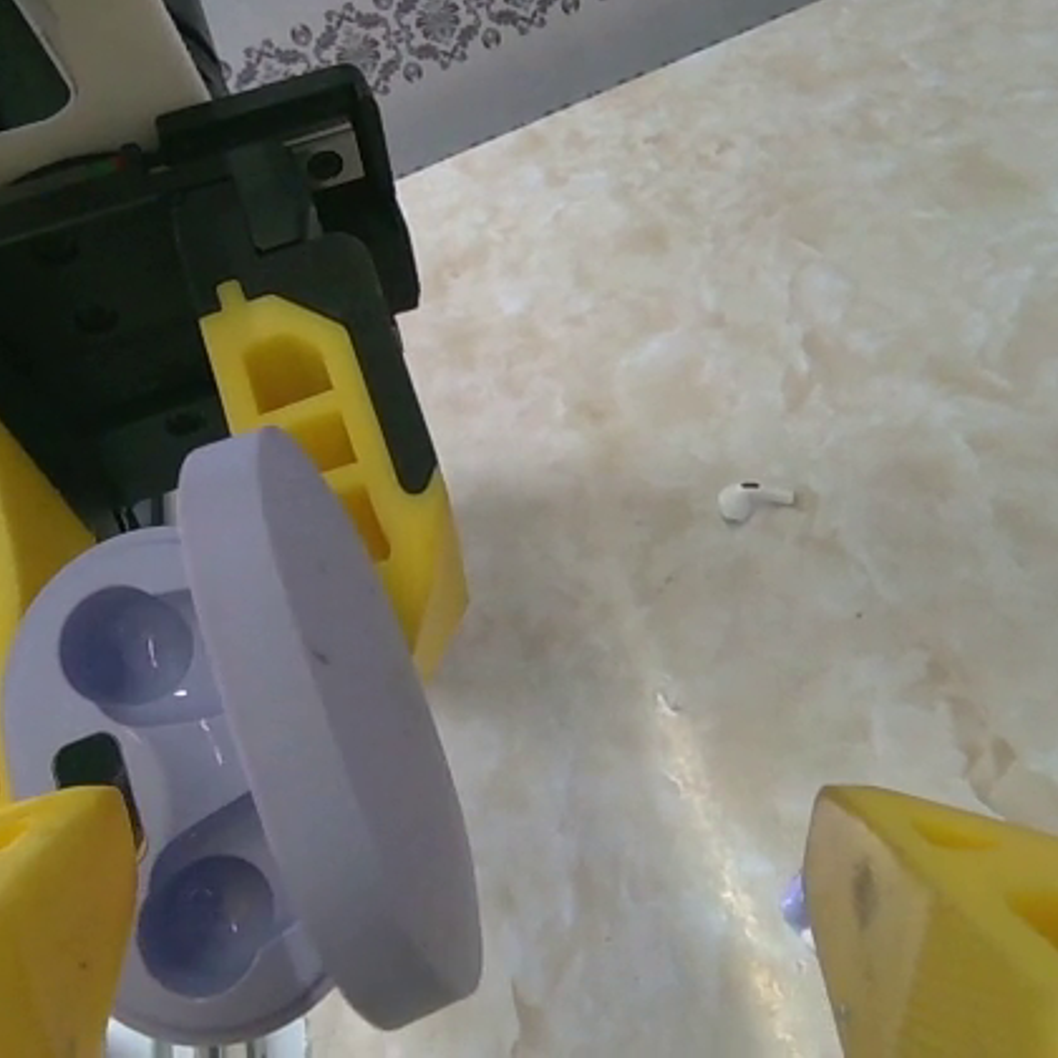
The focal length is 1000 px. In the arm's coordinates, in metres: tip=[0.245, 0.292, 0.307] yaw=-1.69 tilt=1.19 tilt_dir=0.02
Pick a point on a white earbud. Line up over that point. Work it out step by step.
White earbud: pixel (741, 497)
Where the gripper would land: (470, 838)
Offset right in the image: about 0.040 m
Offset up in the image: about 0.244 m
Image right, in the arm's axes = (cos(yaw), sin(yaw)) = (cos(-1.69), sin(-1.69)) = (-0.119, -0.993)
Image up, in the arm's axes = (-sin(yaw), cos(yaw)) = (0.993, -0.119)
Move = offset right * image right + offset up * image up = 0.040 * (-0.119, -0.993) + 0.244 * (0.993, -0.119) = (0.238, -0.069) m
Goal = tip + move = (0.245, 0.292) + (0.238, -0.069) = (0.483, 0.223) m
Distance to move = sqrt(0.238^2 + (-0.069)^2) = 0.248 m
Lined up already (within 0.02 m)? 0.248 >= 0.02, so no
